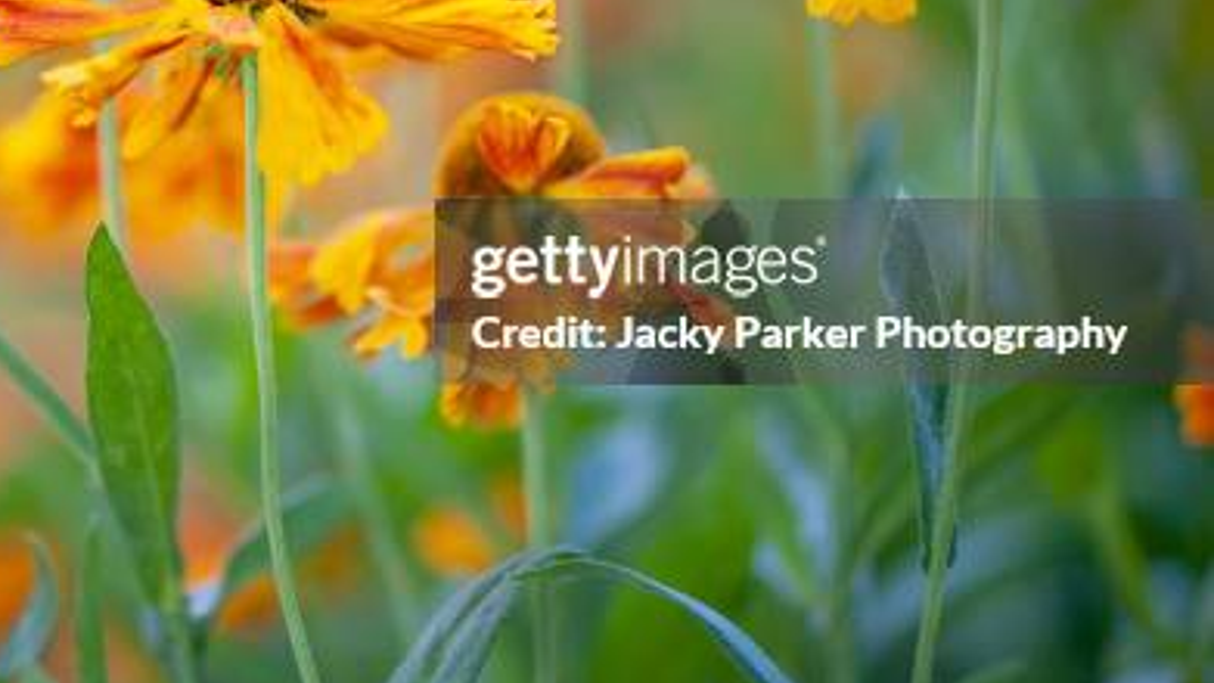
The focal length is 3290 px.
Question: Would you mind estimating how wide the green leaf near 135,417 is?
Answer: Looks like 0.8 cm.

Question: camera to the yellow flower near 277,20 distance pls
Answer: Somewhere near 32.7 cm.

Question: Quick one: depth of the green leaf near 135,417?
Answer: The camera is 34.3 cm from the green leaf near 135,417.

